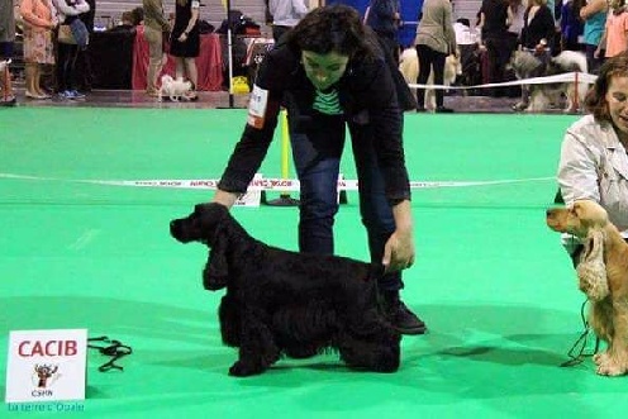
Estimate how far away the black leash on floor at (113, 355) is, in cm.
353.4
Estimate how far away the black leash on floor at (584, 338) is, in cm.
361.5
